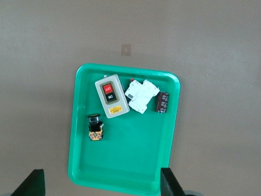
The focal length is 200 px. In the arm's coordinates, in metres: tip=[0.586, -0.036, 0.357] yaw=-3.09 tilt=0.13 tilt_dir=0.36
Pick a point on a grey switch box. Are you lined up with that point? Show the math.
Grey switch box: at (112, 96)
Spot straight below the gripper: (127, 106)
Offset right in the picture ≈ -0.038 m
Offset up in the picture ≈ 0.026 m
Picture right, in the arm's axes = (cos(yaw), sin(yaw)) = (cos(-3.09), sin(-3.09)) = (-0.999, -0.052)
Picture up, in the arm's axes = (-sin(yaw), cos(yaw)) = (0.052, -0.999)
Move = offset right × picture right + offset up × picture up = -0.038 × (-0.999, -0.052) + 0.026 × (0.052, -0.999) = (0.039, -0.024) m
New position = tip + move = (0.586, -0.036) + (0.039, -0.024) = (0.625, -0.060) m
Length of the move = √(0.039² + (-0.024)²) = 0.046 m
Lined up (within 0.02 m)? 0.046 ≥ 0.02, so no
